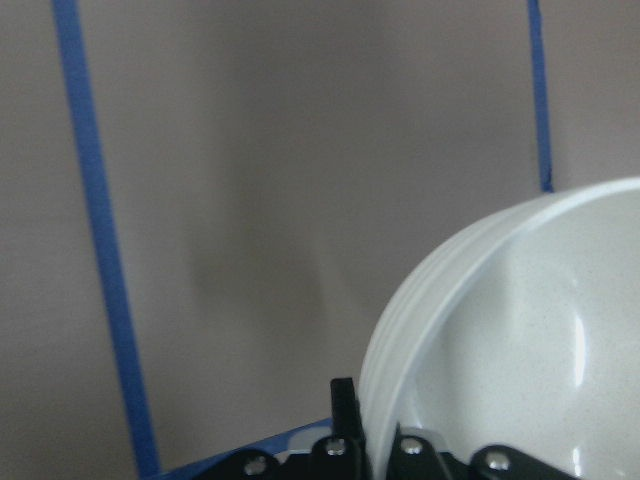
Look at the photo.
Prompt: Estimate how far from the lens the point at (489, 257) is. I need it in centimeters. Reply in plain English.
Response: From where the picture was taken, the point at (489, 257) is about 12.5 cm away.

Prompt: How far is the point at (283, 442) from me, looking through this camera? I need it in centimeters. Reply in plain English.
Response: Seen from the camera, the point at (283, 442) lies at a depth of 24.6 cm.

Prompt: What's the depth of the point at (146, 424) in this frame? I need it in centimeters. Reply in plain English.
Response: The estimated depth of the point at (146, 424) from the camera is 22.3 cm.

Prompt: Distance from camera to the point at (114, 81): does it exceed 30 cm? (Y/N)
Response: N

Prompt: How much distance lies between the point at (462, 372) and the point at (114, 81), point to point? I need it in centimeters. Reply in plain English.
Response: In the real scene, the point at (462, 372) and the point at (114, 81) are separated by 19.3 cm, point to point.

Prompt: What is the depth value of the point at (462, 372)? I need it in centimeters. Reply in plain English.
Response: The point at (462, 372) is at a depth of 17.8 cm.

